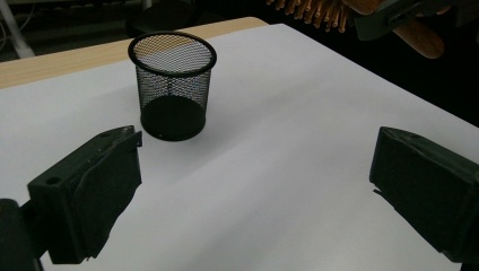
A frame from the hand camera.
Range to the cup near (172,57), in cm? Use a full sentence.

The cup near (172,57) has a depth from the camera of 30.4 centimeters.

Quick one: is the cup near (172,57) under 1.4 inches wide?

nope

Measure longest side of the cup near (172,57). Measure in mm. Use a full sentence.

In the real world, the longest dimension of the cup near (172,57) is about 127 millimeters.

